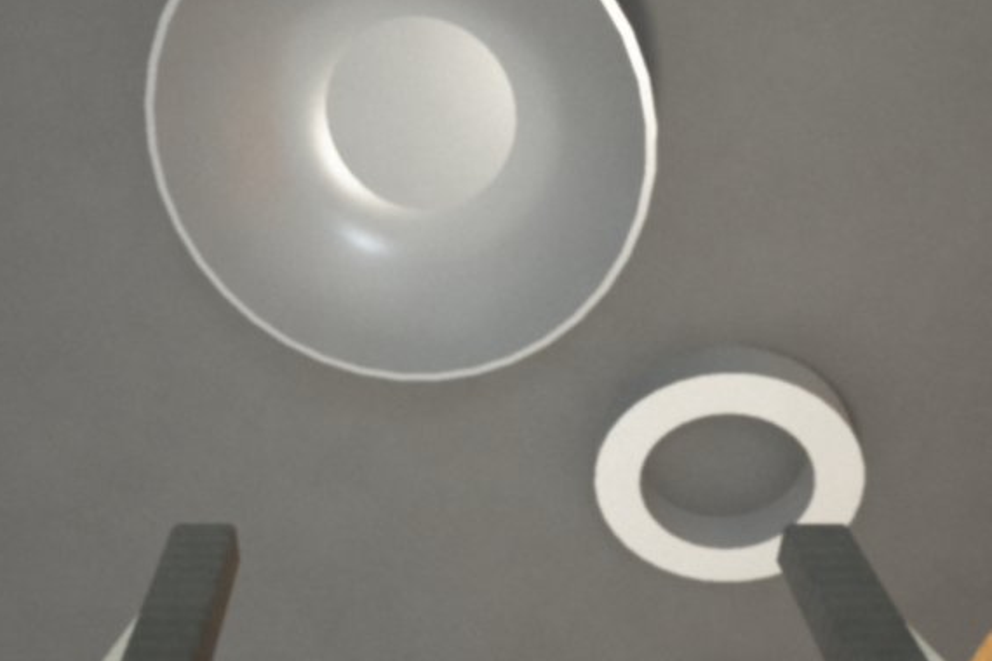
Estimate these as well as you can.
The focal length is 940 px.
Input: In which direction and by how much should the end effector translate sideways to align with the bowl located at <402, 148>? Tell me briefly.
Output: Something like 2.4 cm to the left.
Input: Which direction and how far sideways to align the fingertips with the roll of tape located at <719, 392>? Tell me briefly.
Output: Just about 11.0 cm to the right.
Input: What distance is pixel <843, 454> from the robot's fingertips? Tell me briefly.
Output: Roughly 32.0 cm.
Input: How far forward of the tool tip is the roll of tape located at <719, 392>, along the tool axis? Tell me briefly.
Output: 24.3 cm from the fingertips.
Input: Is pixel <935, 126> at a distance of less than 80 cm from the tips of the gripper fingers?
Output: Yes.
